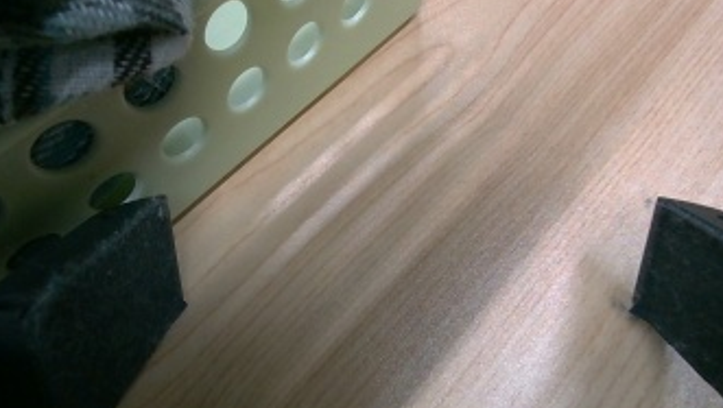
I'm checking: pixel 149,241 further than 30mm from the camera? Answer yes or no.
yes
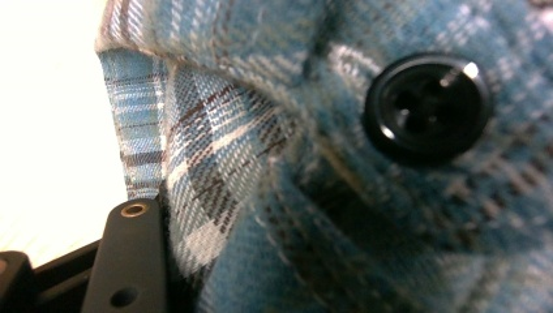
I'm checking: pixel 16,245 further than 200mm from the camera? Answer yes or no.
no
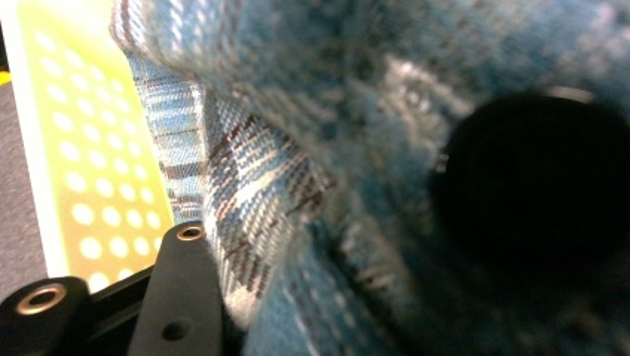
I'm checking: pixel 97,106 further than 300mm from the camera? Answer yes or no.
no
